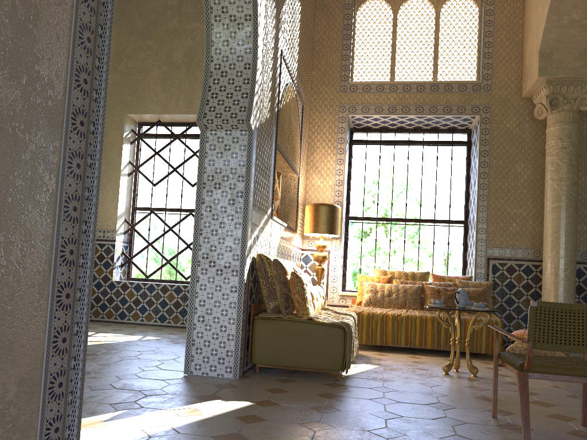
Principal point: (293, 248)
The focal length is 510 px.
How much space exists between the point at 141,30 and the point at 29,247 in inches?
449

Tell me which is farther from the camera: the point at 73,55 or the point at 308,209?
the point at 308,209

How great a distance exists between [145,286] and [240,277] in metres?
6.19

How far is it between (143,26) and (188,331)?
29.5ft

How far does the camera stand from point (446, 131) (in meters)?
11.9

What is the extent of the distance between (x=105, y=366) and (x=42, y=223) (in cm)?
452

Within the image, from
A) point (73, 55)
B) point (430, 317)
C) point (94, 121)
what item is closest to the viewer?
point (73, 55)

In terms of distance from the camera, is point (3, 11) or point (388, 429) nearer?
point (3, 11)

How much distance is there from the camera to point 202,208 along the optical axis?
644cm

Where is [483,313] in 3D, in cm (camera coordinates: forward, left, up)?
(735, -275, -94)

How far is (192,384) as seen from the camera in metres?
5.81

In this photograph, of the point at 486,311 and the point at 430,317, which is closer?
the point at 486,311

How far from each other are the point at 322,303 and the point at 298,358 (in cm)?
192

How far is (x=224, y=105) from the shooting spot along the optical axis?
20.9 feet

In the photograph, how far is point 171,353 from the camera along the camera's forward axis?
7914 mm

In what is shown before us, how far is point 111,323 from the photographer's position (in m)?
11.7

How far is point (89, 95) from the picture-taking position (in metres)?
2.85

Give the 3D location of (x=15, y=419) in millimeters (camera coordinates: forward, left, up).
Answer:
(2386, 1306, -803)

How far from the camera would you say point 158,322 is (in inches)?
460

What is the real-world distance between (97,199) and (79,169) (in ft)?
0.67

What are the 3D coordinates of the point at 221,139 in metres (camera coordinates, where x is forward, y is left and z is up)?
(6.45, 0.91, 1.38)

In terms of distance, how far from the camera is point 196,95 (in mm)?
11911

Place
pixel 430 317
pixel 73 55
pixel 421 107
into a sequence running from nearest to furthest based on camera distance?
1. pixel 73 55
2. pixel 430 317
3. pixel 421 107
